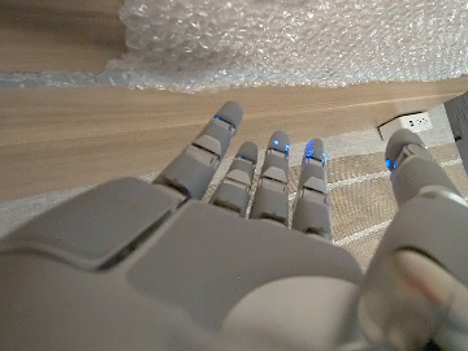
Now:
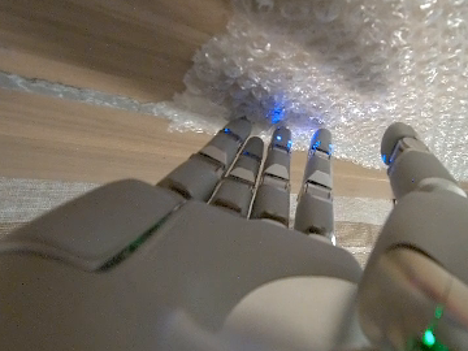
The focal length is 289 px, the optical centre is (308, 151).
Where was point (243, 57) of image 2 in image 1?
[164, 2]
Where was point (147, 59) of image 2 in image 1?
[82, 22]
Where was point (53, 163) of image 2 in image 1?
[45, 169]
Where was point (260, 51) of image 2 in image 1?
out of view
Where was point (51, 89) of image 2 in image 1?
[12, 80]
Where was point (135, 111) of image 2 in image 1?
[95, 85]
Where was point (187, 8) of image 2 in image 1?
out of view
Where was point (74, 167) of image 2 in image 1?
[65, 169]
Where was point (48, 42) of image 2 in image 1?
out of view
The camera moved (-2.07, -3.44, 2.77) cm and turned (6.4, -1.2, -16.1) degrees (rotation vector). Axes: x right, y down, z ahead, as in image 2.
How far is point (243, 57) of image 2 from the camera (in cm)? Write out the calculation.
Match in image 1: (164, 2)
Lens distortion: small, but non-square pixels can throw off triangulation
Depth ≈ 12.8 cm
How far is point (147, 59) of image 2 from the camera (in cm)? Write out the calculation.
Match in image 1: (82, 22)
Lens distortion: small, but non-square pixels can throw off triangulation
Depth ≈ 12.7 cm
